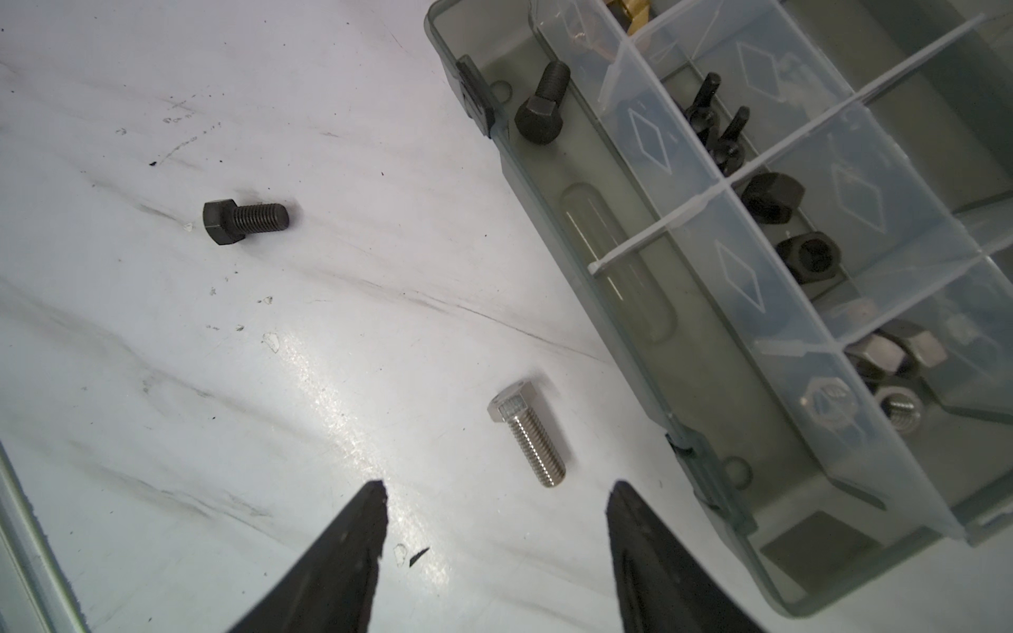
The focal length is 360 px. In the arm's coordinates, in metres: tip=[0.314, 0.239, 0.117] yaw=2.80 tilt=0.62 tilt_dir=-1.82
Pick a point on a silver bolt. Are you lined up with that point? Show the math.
Silver bolt: pixel (528, 440)
Spot straight below the gripper: (511, 436)
Error right in the picture ~ 0.009 m
Error up in the picture ~ 0.001 m
Picture right, in the arm's axes = (cos(yaw), sin(yaw)) = (cos(2.80), sin(2.80)) = (-0.942, 0.335)
Picture up, in the arm's axes = (-sin(yaw), cos(yaw)) = (-0.335, -0.942)
Move = error right * picture right + error up * picture up = 0.009 * (-0.942, 0.335) + 0.001 * (-0.335, -0.942) = (-0.009, 0.002) m
Target = tip + move = (0.314, 0.239) + (-0.009, 0.002) = (0.305, 0.241) m
Length of the move = sqrt((-0.009)**2 + 0.002**2) = 0.009 m
Lined up (within 0.02 m)? 0.009 < 0.02, so yes
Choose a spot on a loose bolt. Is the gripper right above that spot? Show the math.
Loose bolt: pixel (243, 219)
Spot straight below the gripper: (511, 436)
Error right in the picture ~ -0.158 m
Error up in the picture ~ 0.115 m
Picture right, in the arm's axes = (cos(yaw), sin(yaw)) = (cos(2.80), sin(2.80)) = (-0.942, 0.335)
Picture up, in the arm's axes = (-sin(yaw), cos(yaw)) = (-0.335, -0.942)
Move = error right * picture right + error up * picture up = -0.158 * (-0.942, 0.335) + 0.115 * (-0.335, -0.942) = (0.110, -0.161) m
Target = tip + move = (0.314, 0.239) + (0.110, -0.161) = (0.424, 0.078) m
Length of the move = sqrt(0.110**2 + (-0.161)**2) = 0.195 m
Lined up (within 0.02 m)? 0.195 >= 0.02, so no
